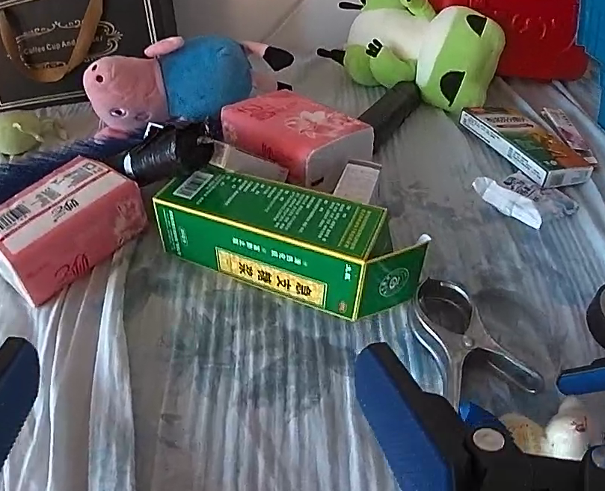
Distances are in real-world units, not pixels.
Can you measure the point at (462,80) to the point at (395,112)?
~9.1 centimeters

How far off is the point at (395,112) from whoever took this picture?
~47.7 centimeters

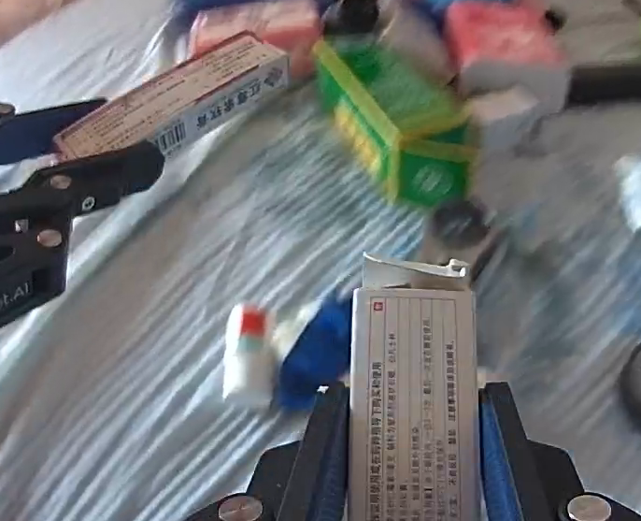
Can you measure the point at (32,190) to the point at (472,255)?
~24.3 centimeters

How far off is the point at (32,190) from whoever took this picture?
~15.3 centimeters

